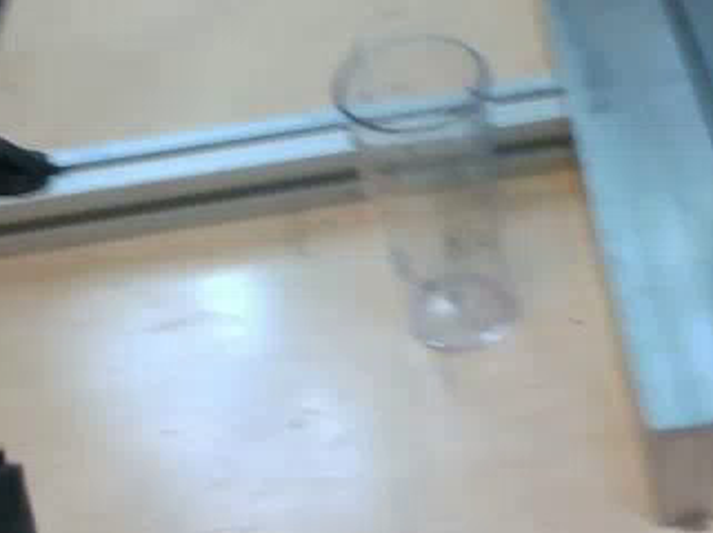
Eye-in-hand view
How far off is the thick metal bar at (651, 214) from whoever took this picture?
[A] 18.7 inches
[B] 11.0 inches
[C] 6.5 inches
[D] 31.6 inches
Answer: [A]
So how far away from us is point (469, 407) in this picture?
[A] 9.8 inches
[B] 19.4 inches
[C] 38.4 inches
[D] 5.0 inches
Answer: [B]
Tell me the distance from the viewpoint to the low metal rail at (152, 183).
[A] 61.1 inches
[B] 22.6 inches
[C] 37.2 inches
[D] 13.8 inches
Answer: [B]
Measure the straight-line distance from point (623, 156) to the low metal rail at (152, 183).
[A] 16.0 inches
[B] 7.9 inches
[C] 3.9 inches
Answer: [B]
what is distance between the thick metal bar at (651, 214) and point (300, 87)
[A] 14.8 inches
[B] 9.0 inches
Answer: [B]
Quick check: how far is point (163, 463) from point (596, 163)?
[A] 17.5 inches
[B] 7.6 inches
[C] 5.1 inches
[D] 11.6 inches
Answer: [B]
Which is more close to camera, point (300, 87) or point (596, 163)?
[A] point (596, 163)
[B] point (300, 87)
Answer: [A]
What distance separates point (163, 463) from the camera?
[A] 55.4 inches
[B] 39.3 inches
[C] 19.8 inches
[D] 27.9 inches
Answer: [C]
